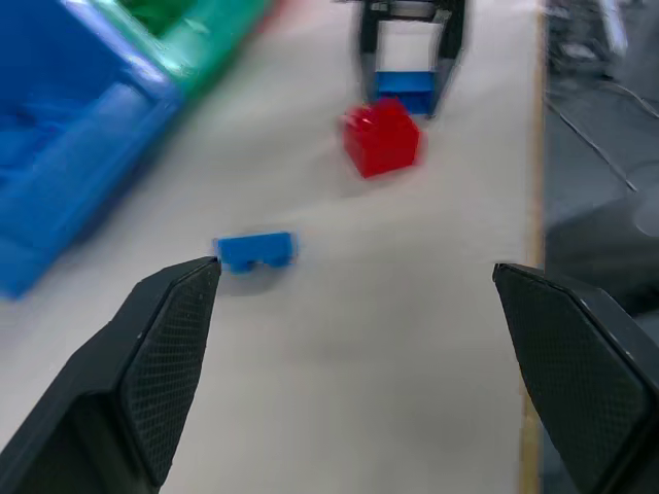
For the blue block seen at [273, 249] to get to the red block seen at [381, 134], it must be dragged across the image to the right.
The red block seen at [381, 134] is the target; the vertical direction the blue block seen at [273, 249] needs to travel in the image is up.
